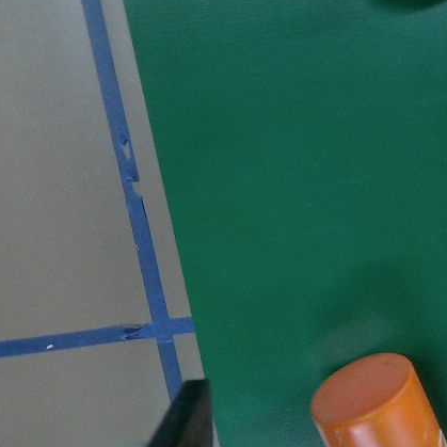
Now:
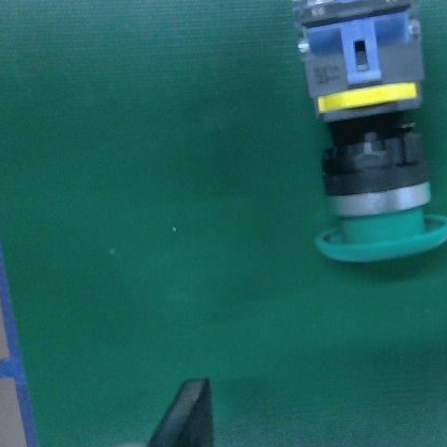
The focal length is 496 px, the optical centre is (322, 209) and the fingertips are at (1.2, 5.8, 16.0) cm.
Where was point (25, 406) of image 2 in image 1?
[166, 363]
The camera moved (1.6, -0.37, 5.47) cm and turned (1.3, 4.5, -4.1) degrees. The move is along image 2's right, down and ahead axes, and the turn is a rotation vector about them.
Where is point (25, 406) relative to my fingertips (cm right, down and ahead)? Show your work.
In image 1: (166, 363)
Lens distortion: small
With the camera's turn undone = (166, 363) rotated by (-1.3, -4.5, 4.1) degrees = (109, 367)
Shift in x = 109 − 25 = 84 px
Pixels from centre = 109 − 322 = -213 px
Depth = (focal length × move right − pixels from centre × move ahead) ÷ shift = (496 × 1.6 − (-213) × 5.47) ÷ 84 = (793.6 − (-1165.11)) ÷ 84 = 1958.71 ÷ 84 = 23.3 cm
Right of the camera = (x − centre x) × depth ÷ focal length = (25 − 322) × 23.3 ÷ 496 = -14.0 cm
Down from the camera = (y − centre y) × depth ÷ focal length = (406 − 209) × 23.3 ÷ 496 = 9.3 cm
Offset = (right, down, depth) − fingertips = (-14.0, 9.3, 23.3) − (1.2, 5.8, 16.0) = (-15.2, 3.5, 7.3) cm
Between the fingers? no
